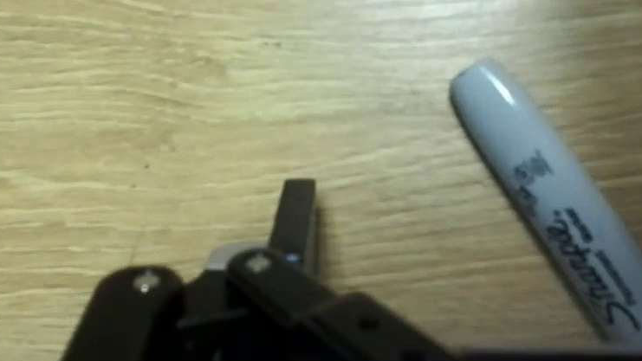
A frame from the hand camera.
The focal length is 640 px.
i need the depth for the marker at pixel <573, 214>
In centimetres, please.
Roughly 14.8 cm.

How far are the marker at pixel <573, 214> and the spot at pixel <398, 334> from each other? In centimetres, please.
Best guess: 7.5 cm.

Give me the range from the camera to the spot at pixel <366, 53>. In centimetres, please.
Roughly 16.7 cm.

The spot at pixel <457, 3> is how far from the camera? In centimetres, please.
The camera is 16.1 cm from the spot at pixel <457, 3>.

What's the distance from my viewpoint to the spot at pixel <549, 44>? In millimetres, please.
Looks like 159 mm.

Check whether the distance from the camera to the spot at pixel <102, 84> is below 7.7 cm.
no

